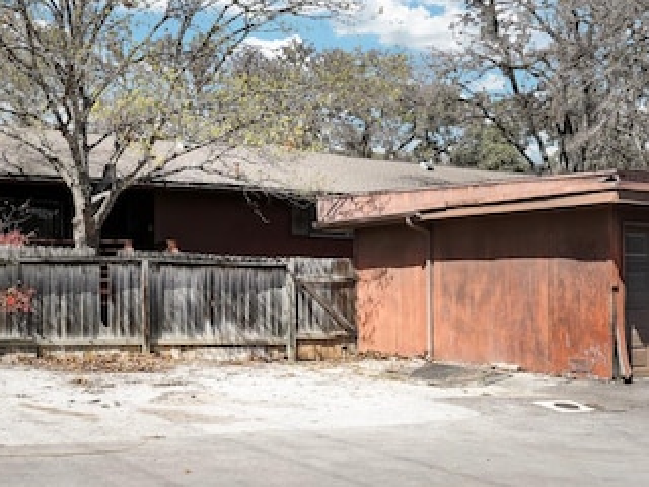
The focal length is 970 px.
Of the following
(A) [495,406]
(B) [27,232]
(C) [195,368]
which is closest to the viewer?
(A) [495,406]

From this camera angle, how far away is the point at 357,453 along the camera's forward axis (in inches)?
344

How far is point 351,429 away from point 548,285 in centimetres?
566

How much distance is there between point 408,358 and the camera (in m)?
17.2

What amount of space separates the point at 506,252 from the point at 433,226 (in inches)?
72.4

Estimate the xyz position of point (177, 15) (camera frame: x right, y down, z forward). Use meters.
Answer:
(-2.63, -4.09, 17.86)

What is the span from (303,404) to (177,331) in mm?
4984

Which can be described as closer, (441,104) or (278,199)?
(278,199)

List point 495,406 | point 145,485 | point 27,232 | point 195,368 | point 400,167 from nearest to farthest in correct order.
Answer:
point 145,485 → point 495,406 → point 195,368 → point 27,232 → point 400,167

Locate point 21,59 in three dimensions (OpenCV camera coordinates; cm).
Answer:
(-520, -314, 1716)

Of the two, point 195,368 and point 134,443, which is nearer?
point 134,443

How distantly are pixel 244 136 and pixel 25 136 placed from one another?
425 centimetres

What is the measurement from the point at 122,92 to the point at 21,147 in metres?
4.92

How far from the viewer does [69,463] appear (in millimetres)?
8148

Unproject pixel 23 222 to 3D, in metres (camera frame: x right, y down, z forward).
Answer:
(-6.32, -0.43, 20.80)

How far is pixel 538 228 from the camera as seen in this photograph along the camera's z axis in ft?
48.9

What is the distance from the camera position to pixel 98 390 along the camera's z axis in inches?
497

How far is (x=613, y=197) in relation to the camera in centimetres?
1329

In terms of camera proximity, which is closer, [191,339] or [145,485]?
[145,485]

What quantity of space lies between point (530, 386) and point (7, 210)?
12.5m

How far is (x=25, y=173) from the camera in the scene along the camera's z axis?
1986 cm

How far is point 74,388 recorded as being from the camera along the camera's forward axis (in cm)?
1273

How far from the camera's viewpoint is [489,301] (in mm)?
15733
